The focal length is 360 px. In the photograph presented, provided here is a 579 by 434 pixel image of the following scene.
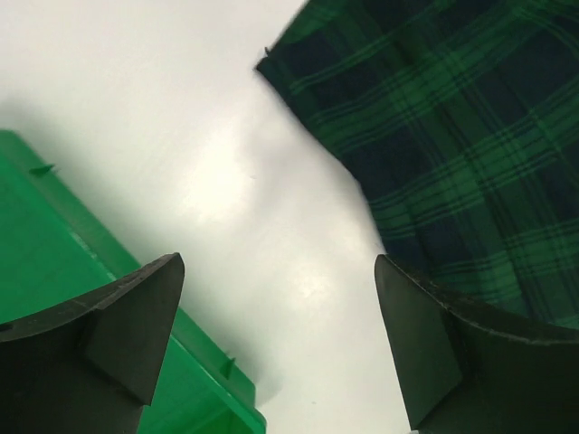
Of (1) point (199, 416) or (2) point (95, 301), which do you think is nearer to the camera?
(2) point (95, 301)

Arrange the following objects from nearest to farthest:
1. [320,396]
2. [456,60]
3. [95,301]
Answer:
[95,301] < [456,60] < [320,396]

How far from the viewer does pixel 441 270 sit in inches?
12.70

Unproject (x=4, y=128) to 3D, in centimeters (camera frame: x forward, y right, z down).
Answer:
(31.3, -25.7, -8.3)

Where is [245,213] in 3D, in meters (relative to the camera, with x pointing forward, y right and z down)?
(0.330, -0.043, -0.008)

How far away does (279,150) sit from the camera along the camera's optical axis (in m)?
0.32

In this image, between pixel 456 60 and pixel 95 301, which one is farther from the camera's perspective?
pixel 456 60

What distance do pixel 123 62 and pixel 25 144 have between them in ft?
0.38

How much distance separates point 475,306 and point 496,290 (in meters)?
0.27

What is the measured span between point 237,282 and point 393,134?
20.0cm

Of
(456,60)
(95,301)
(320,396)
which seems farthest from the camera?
(320,396)

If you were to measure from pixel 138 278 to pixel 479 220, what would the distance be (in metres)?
0.29

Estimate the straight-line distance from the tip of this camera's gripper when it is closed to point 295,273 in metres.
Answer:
0.20

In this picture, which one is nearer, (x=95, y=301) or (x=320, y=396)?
(x=95, y=301)

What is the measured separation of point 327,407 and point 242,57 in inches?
14.27

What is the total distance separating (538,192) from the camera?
30.4 centimetres

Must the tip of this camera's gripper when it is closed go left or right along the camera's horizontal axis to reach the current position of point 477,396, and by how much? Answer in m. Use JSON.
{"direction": "right", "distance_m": 0.042}

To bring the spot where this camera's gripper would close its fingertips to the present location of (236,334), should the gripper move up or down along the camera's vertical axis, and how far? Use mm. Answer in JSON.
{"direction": "down", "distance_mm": 100}

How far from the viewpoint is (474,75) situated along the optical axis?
289mm

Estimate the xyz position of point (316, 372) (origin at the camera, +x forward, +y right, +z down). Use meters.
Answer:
(0.374, 0.026, 0.159)

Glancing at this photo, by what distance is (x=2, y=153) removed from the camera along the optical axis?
0.26 m

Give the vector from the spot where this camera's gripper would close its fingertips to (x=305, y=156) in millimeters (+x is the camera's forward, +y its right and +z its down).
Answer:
(167, 18, -74)

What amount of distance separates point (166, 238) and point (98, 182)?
0.08 m

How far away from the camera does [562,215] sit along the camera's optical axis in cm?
30.4

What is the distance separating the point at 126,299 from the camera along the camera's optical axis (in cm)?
10.0

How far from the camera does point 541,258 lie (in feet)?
1.04

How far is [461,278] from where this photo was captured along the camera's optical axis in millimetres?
319
